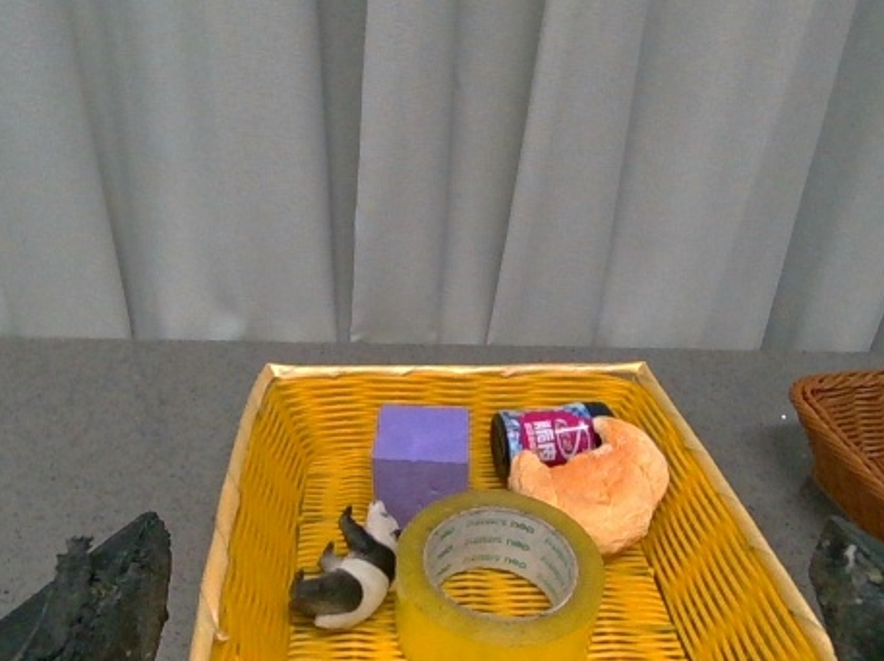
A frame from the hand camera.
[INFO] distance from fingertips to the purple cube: 35 cm
